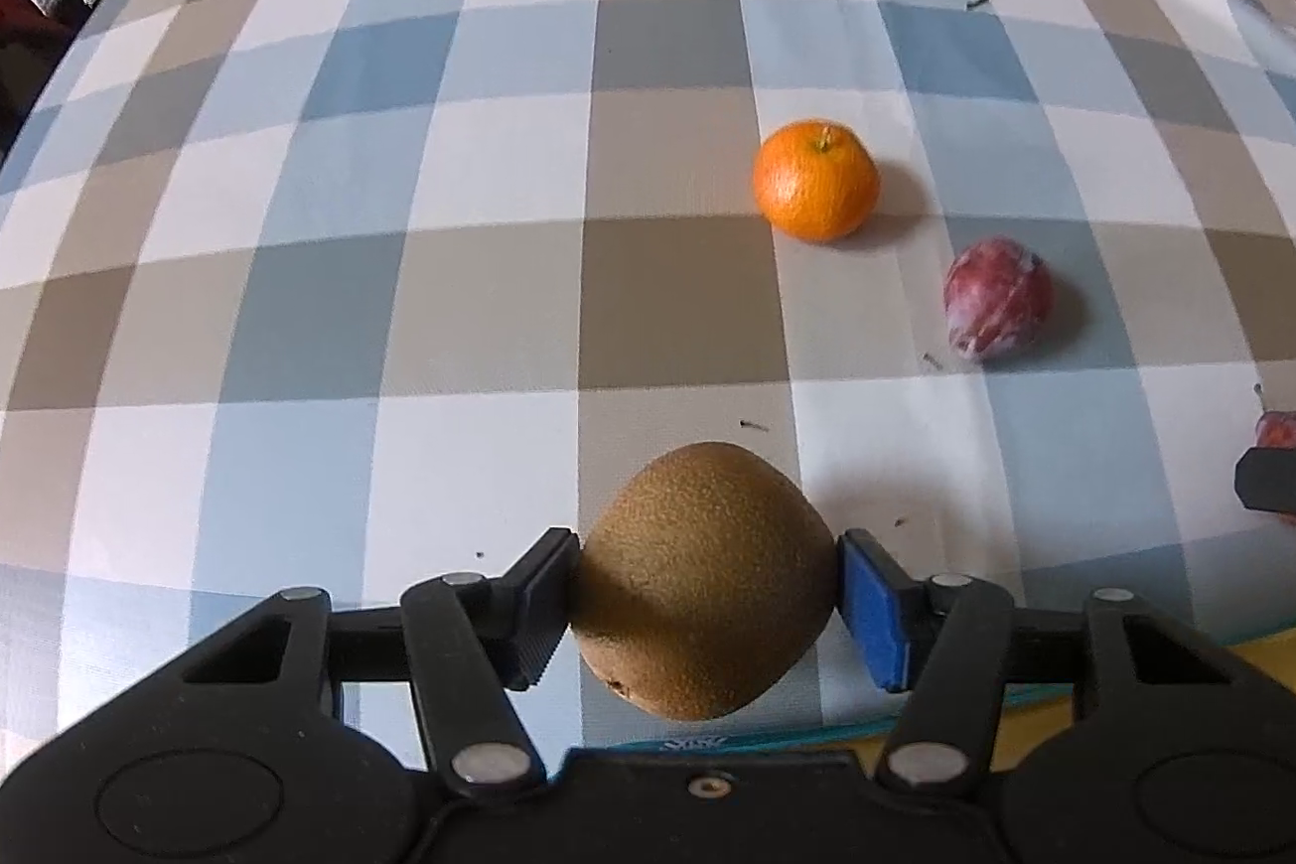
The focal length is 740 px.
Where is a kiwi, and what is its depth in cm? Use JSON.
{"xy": [703, 580], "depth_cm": 12.8}
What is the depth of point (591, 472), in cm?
20.9
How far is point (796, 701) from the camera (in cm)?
18.2
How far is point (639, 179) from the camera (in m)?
0.26
